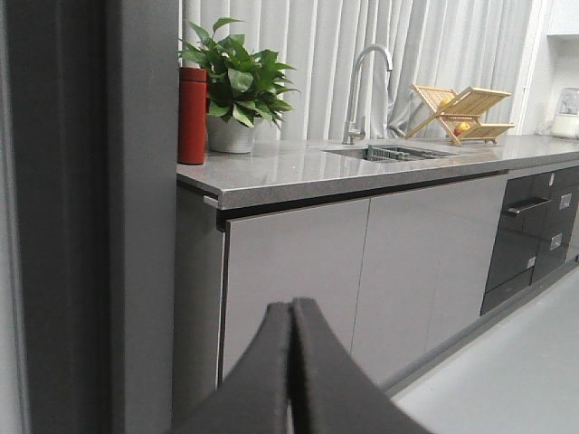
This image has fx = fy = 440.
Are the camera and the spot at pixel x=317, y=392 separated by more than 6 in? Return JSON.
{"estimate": false}

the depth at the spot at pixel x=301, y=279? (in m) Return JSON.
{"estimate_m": 0.993}

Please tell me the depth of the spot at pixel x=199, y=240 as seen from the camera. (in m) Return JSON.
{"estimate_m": 0.877}

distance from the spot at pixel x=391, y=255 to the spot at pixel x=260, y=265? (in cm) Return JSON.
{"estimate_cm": 47.0}

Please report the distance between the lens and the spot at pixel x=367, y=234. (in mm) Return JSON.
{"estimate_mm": 1133}

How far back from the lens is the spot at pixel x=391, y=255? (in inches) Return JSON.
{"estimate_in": 48.7}

